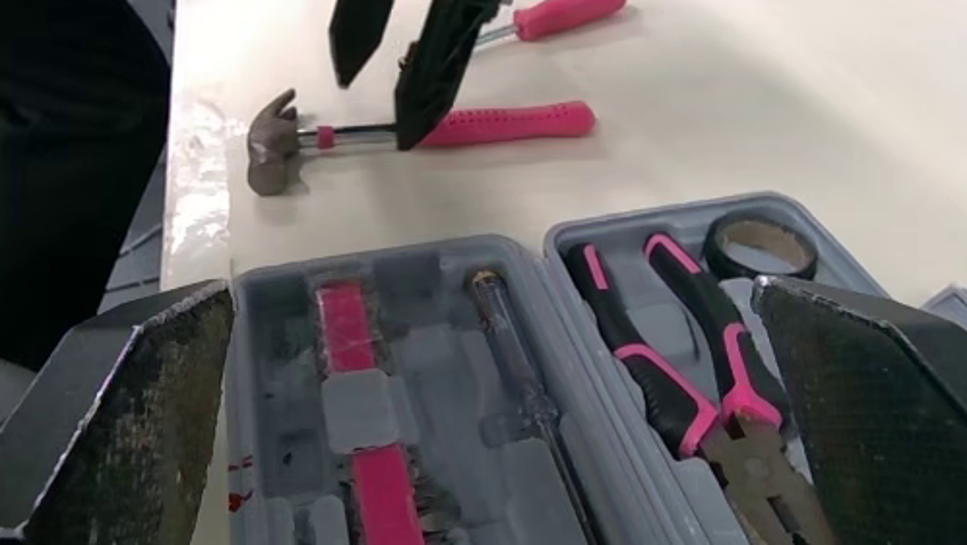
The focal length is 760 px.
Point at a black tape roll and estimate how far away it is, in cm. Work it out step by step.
Pixel: (747, 243)
Endpoints: (704, 245), (812, 245)
Size in the image = 812 - 704 = 108 px
True size ≈ 4.5 cm
Distance = focal length · true size / size in the image = 760 · 4.5 / 108 = 31.7 cm
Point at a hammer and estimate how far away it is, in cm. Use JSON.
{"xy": [278, 142], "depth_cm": 38.0}
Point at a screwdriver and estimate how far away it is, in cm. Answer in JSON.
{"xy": [588, 4], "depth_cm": 47.9}
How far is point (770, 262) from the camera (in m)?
0.296
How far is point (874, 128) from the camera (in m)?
0.394
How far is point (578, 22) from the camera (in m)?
0.480
